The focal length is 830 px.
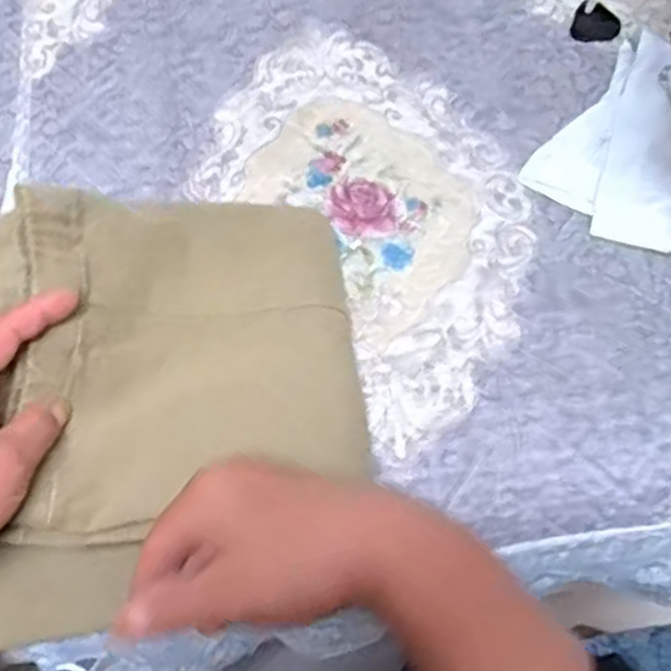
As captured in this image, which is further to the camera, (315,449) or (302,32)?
(302,32)

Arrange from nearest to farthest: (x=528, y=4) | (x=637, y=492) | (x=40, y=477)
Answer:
(x=40, y=477)
(x=637, y=492)
(x=528, y=4)

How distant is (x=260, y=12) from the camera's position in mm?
698

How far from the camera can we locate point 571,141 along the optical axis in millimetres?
609

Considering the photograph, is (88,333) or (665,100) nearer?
(88,333)

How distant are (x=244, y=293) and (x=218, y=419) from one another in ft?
0.271

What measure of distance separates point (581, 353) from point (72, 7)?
0.489 meters

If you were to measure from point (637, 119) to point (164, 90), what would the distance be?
1.181 feet

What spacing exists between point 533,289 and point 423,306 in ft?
0.241

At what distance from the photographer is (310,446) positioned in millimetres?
458

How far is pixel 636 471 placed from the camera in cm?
48.4

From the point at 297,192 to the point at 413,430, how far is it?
0.203 metres

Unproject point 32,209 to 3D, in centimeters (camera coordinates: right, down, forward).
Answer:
(-15.8, -6.6, 43.7)

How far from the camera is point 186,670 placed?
0.522 m

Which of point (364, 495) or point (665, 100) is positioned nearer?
point (364, 495)

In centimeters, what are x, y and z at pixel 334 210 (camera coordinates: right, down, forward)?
(0.0, -8.8, 59.0)

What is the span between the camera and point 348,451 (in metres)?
0.454

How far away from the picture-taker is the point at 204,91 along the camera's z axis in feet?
2.173

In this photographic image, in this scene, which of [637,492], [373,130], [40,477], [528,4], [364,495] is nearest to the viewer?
[364,495]

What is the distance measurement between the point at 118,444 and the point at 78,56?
13.94 inches

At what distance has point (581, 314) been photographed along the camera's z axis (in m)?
0.537

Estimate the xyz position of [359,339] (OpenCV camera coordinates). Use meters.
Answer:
(0.015, 0.003, 0.532)

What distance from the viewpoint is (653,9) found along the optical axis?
2.262ft
